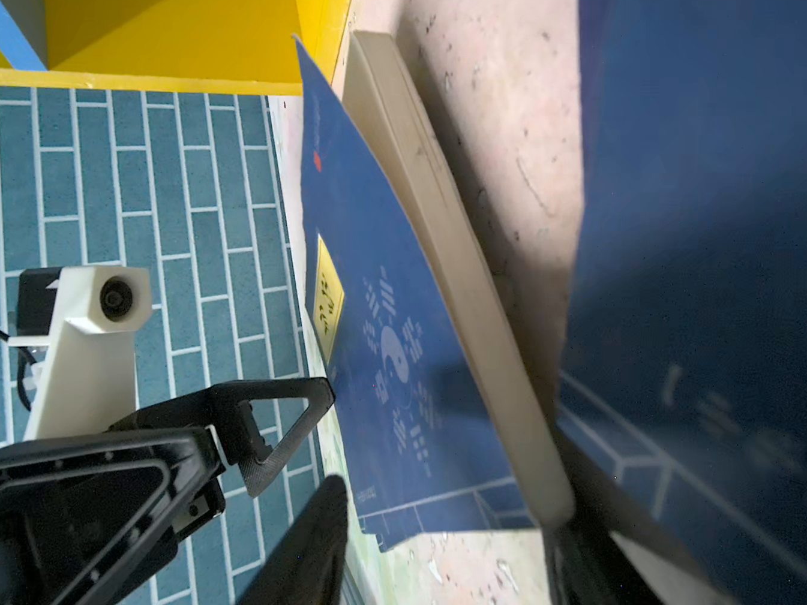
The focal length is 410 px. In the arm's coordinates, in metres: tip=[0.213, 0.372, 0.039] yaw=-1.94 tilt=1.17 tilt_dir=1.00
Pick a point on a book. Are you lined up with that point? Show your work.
Book: at (450, 451)
Where the gripper would land if lowered vertically: (464, 483)
Error right in the picture ≈ -0.006 m
Error up in the picture ≈ 0.004 m
Picture right, in the arm's axes = (cos(yaw), sin(yaw)) = (cos(-1.94), sin(-1.94)) = (-0.361, -0.933)
Picture up, in the arm's axes = (-sin(yaw), cos(yaw)) = (0.933, -0.361)
Move = error right × picture right + error up × picture up = -0.006 × (-0.361, -0.933) + 0.004 × (0.933, -0.361) = (0.006, 0.004) m
Target = tip + move = (0.213, 0.372) + (0.006, 0.004) = (0.219, 0.376) m
Distance to move = √(0.006² + 0.004²) = 0.007 m
Lined up (within 0.02 m)? 0.007 < 0.02, so yes
